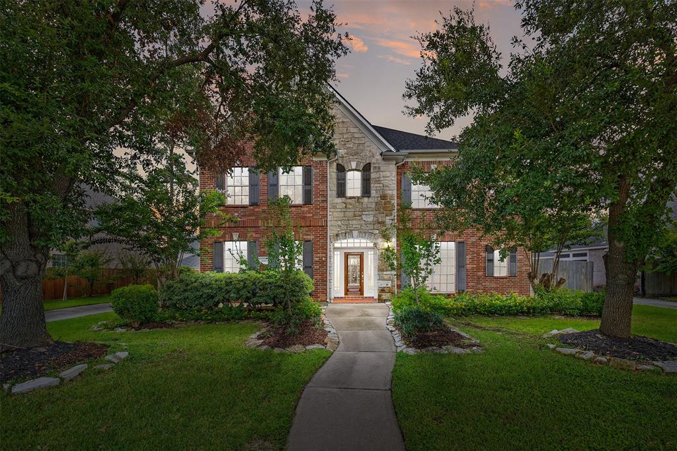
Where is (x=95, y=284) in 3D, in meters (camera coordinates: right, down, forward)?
(-14.12, 3.40, 18.41)

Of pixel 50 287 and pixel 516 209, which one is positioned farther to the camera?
pixel 50 287

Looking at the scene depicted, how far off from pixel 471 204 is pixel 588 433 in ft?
14.9

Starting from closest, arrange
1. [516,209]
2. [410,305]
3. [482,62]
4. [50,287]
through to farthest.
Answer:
[516,209]
[482,62]
[410,305]
[50,287]

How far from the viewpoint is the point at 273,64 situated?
6719 mm

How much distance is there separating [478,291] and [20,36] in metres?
13.1

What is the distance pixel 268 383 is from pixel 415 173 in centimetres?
746

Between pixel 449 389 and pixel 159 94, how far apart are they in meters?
6.93

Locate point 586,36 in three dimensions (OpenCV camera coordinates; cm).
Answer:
(431, -330, 552)

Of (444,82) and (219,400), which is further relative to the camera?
(444,82)

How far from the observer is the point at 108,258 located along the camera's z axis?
1775 centimetres

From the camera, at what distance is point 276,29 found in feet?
20.9

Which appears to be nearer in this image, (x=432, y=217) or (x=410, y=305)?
(x=410, y=305)

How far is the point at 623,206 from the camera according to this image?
246 inches

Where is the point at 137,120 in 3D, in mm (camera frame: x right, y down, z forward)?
(-3724, -1938, 5859)

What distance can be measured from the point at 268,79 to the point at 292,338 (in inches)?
226

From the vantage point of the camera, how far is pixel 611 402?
4062 millimetres

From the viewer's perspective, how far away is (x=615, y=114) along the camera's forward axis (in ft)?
15.9

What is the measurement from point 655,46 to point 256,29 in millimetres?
6954

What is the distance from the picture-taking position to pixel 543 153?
5414 millimetres

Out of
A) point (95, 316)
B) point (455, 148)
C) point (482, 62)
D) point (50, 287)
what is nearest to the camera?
point (482, 62)

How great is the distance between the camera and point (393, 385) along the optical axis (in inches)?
182

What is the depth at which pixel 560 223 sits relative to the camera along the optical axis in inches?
296
